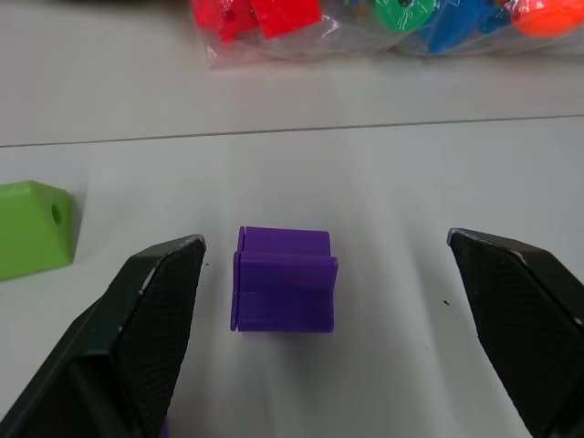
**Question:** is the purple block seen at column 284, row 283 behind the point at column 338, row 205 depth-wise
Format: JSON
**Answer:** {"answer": false}

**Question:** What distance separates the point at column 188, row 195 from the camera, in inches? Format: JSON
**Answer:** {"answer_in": 6.0}

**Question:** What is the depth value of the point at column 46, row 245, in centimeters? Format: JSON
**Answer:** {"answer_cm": 12.4}

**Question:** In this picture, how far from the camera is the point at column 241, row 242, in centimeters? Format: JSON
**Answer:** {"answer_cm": 12.7}

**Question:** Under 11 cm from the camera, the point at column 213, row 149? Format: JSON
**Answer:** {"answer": false}

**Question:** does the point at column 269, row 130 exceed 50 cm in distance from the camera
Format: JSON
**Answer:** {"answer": false}

